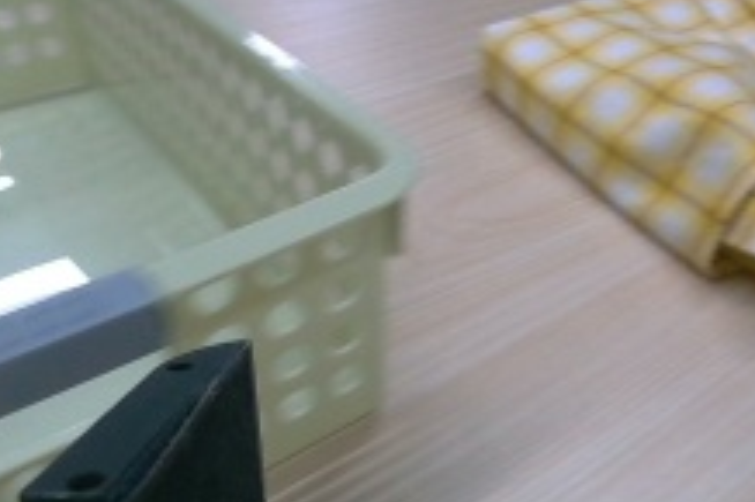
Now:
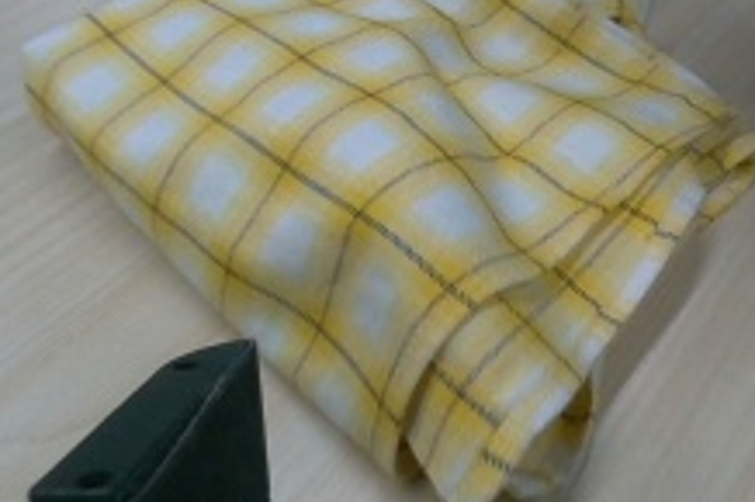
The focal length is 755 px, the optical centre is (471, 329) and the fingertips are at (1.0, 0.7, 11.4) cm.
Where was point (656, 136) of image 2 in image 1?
out of view
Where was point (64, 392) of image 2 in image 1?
[495, 205]
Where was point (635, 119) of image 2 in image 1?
out of view
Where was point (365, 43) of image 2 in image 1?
[706, 47]
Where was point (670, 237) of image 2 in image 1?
out of view
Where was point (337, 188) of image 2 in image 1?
[698, 104]
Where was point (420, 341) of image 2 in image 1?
[748, 175]
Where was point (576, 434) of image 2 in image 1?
out of view
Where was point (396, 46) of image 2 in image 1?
[726, 52]
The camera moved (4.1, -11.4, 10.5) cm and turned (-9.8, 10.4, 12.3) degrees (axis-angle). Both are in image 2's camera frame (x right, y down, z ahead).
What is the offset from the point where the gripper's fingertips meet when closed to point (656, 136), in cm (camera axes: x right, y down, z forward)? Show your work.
Same point in image 1: out of view, so can't triangulate
Depth: about 21.1 cm
Right of the camera = (x - centre x) * depth / focal length = (656 - 471) * 21.1 / 755 = 5.2 cm
Down from the camera = (y - centre y) * depth / focal length = (136 - 329) * 21.1 / 755 = -5.4 cm
Offset = (right, down, depth) - fingertips = (5.2, -5.4, 21.1) - (1.0, 0.7, 11.4) = (4.2, -6.1, 9.7) cm
Between the fingers? no
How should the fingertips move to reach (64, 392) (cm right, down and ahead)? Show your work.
Same point in image 1: (495, 205)
Lens distortion: small
With the camera's turn undone = (495, 205) rotated by (9.8, -10.4, -12.3) degrees = (313, 78)
Parallax in y = 78 - 392 = -314 px
Pixels from centre = 78 - 329 = -251 px
Depth = (focal length * move down - pixels from centre * move ahead) / parallax = (755 * (-11.4) - (-251) * 10.5) / (-314) = (-8607 - (-2635.5)) / (-314) = -5971.5 / (-314) = 19.0 cm
Right of the camera = (x - centre x) * depth / focal length = (64 - 471) * 19.0 / 755 = -10.2 cm
Down from the camera = (y - centre y) * depth / focal length = (392 - 329) * 19.0 / 755 = 1.6 cm
Offset = (right, down, depth) - fingertips = (-10.2, 1.6, 19.0) - (1.0, 0.7, 11.4) = (-11.2, 0.9, 7.6) cm
Between the fingers? no
